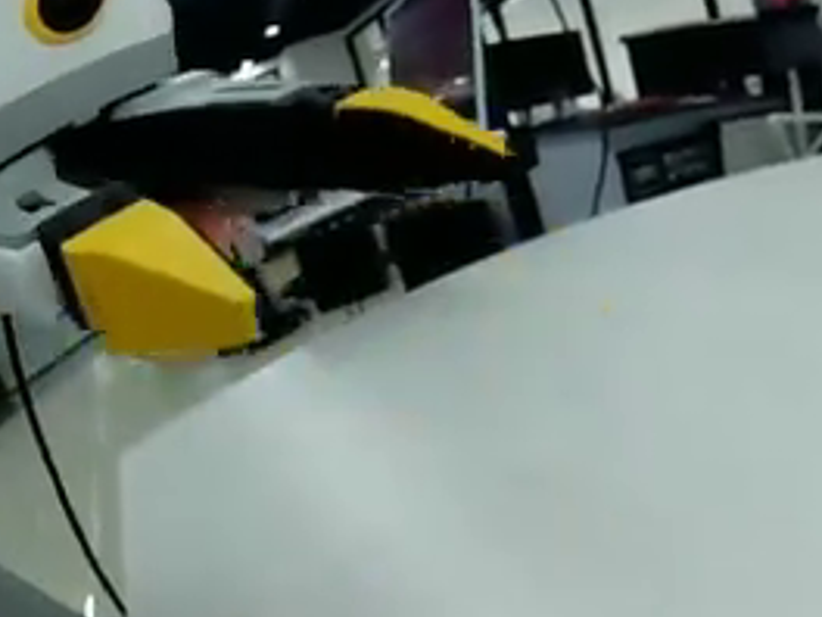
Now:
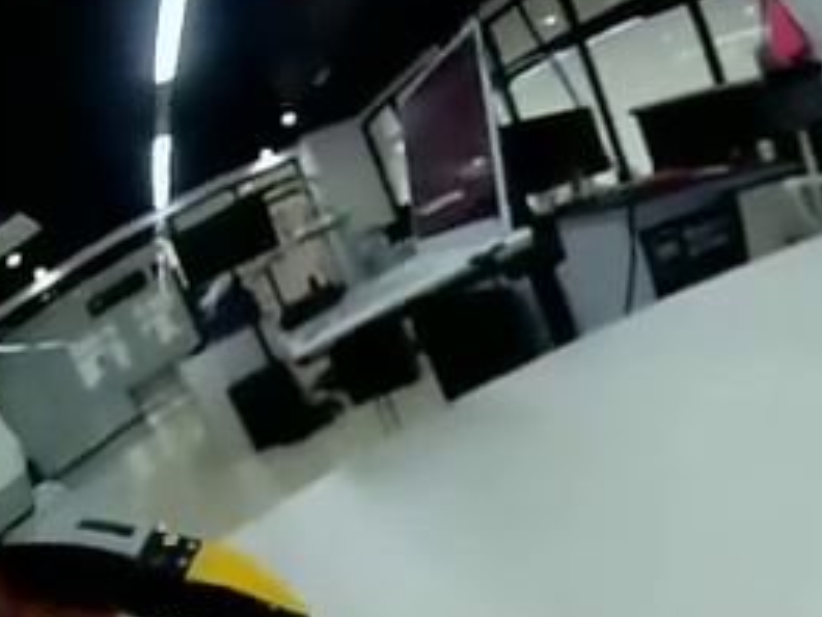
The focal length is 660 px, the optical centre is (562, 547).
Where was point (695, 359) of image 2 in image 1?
[657, 259]
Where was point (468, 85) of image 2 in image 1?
[457, 4]
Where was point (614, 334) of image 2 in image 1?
[584, 232]
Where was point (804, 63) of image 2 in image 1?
[800, 5]
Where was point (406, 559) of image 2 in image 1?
[365, 421]
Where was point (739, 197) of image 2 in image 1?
[721, 128]
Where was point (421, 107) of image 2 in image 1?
[407, 22]
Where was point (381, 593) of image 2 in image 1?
[340, 450]
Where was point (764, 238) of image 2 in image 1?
[742, 163]
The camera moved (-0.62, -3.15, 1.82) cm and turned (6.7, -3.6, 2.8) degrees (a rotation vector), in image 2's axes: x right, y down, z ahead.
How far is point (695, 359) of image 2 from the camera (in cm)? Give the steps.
Match in image 1: (657, 259)
Lens distortion: too large to triangulate
Depth ≈ 49.5 cm
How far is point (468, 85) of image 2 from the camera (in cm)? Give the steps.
Match in image 1: (457, 4)
Lens distortion: too large to triangulate
Depth ≈ 53.8 cm
